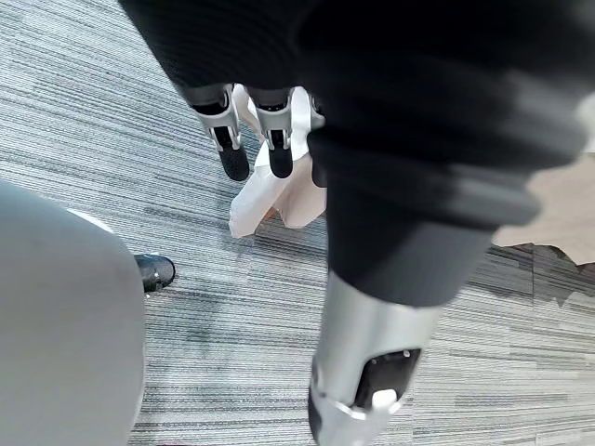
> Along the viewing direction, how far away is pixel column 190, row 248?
0.565 m
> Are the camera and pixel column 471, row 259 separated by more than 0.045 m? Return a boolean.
true
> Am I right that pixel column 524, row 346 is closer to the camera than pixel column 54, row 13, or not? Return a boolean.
false
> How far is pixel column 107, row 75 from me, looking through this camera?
0.551 m
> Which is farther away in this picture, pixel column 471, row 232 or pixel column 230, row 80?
pixel column 230, row 80
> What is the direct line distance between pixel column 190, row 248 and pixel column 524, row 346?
1.044 m
